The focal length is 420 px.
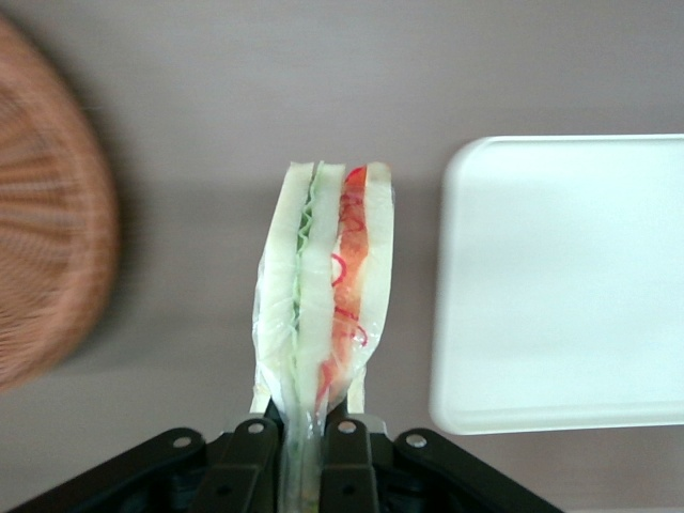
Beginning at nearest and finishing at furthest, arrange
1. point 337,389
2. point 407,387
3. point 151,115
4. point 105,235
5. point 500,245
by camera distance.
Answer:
point 337,389 → point 105,235 → point 151,115 → point 500,245 → point 407,387

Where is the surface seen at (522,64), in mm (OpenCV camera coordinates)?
(127, -141, 294)

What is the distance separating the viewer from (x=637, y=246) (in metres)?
0.340

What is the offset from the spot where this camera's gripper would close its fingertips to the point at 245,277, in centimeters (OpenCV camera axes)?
(-6.8, -4.0, 17.1)

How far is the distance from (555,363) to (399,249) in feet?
0.596

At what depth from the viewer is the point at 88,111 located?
29.0 centimetres

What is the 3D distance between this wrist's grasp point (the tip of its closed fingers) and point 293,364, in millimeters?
43

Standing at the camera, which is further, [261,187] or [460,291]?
[460,291]

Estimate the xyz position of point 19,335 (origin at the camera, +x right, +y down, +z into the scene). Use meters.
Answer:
(-0.246, 0.055, 0.312)

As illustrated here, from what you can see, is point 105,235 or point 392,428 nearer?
point 105,235

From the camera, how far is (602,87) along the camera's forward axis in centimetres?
30.1

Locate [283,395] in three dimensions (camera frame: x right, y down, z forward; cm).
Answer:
(-1.8, 4.0, 12.4)

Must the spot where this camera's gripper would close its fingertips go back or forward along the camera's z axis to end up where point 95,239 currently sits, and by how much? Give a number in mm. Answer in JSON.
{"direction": "forward", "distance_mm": 101}

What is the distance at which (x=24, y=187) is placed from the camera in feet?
0.959

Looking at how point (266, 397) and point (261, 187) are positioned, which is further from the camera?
point (261, 187)

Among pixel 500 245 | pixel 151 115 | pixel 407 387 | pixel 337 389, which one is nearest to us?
pixel 337 389

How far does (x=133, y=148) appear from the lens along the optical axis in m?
0.299

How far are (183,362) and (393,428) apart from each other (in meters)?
0.200

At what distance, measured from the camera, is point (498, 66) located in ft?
0.965

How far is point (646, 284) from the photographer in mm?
351

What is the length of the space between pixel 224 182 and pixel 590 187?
282 millimetres

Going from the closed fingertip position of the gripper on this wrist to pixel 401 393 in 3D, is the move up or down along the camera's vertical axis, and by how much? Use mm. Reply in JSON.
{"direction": "down", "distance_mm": 67}

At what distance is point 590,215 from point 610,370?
151 mm

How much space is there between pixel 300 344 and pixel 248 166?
21.2 centimetres

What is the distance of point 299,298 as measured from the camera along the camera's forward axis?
0.433 feet

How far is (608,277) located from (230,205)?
1.037 feet

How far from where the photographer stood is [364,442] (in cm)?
11.1
